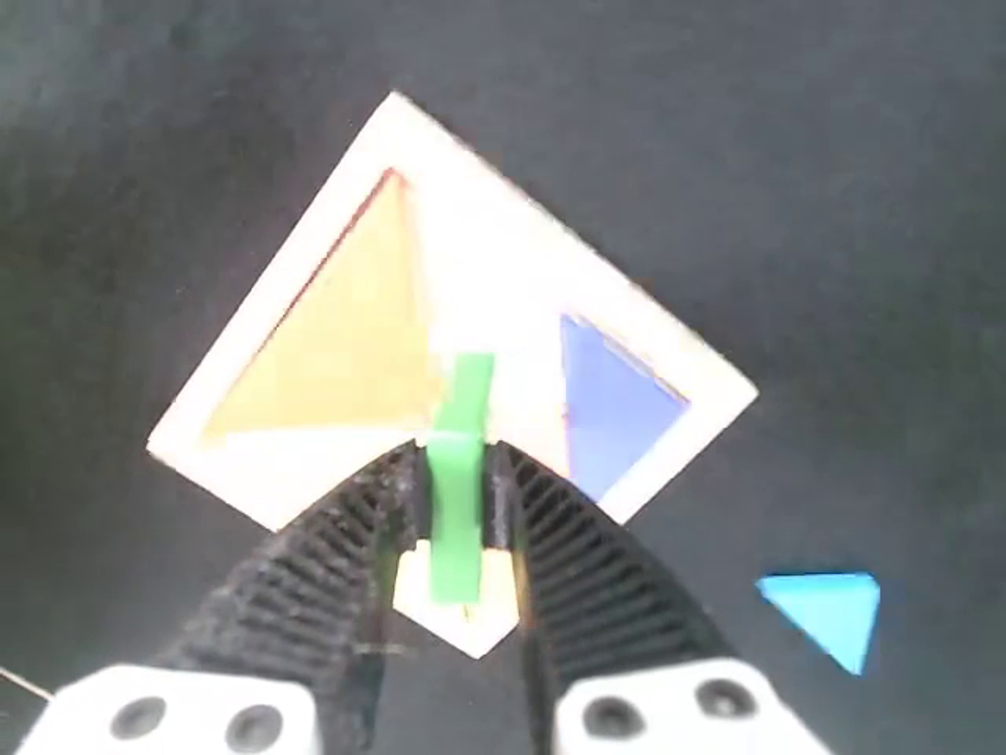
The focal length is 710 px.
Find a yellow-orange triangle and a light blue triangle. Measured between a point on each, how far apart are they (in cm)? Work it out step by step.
Yellow-orange triangle: pixel (337, 338), depth ~ 19.5 cm
Light blue triangle: pixel (826, 611), depth ~ 22.5 cm
Offset across the image ~ 16.9 cm
Depth offset = 22.5 - 19.5 = 3.0 cm
Straight-line distance = sqrt(offset across the image**2 + depth offset**2) = sqrt(16.9**2 + 3.0**2) = 17.2 cm
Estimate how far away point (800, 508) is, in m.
0.22
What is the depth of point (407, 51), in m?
0.17
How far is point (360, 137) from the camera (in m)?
0.18
